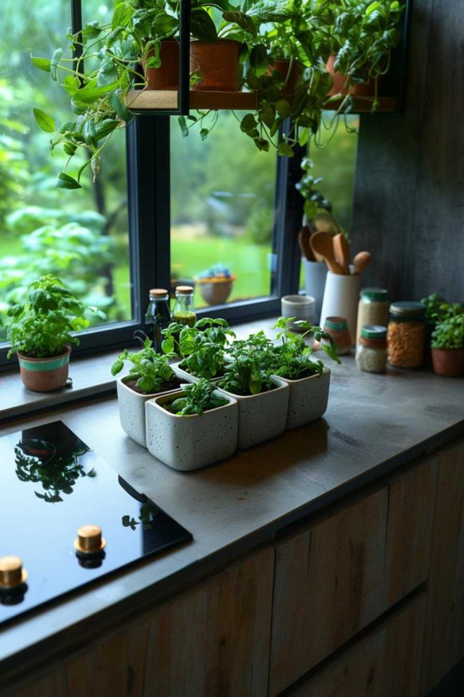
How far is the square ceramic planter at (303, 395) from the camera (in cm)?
158.6
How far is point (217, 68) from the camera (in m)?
1.473
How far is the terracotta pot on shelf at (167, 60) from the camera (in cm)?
143.7
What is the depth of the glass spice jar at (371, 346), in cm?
191.5
